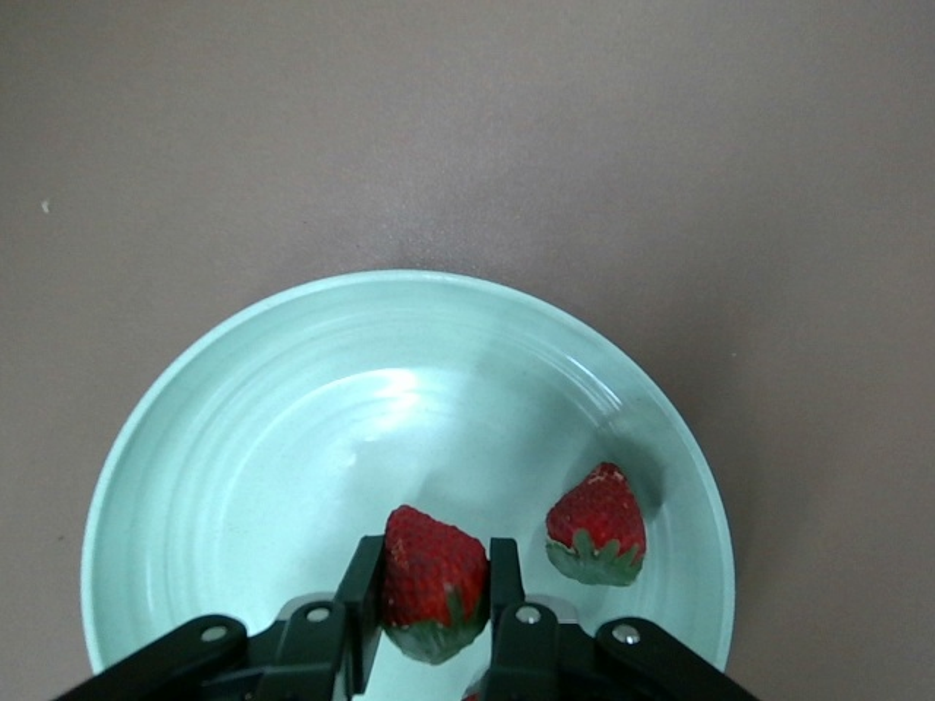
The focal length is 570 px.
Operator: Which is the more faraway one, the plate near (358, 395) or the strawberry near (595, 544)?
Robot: the plate
